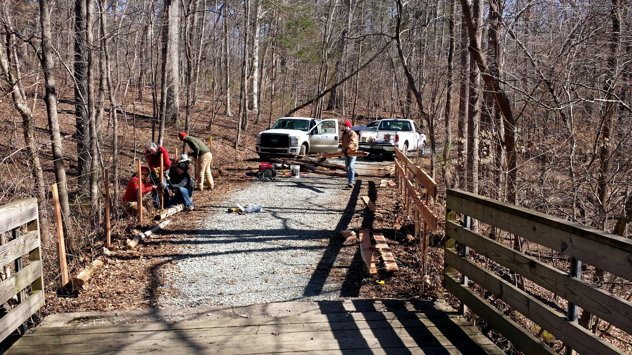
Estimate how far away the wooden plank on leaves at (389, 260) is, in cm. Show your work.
Endpoints: (385, 249), (392, 272)
Actual size ≈ 34.0 cm
Size in the image = √((392 − 385)² + (272 − 249)²) = 24 px
Focal length ≈ 470 px
Depth = focal length × actual size ÷ size in the image = 470 × 34.0 ÷ 24 = 665.8 cm
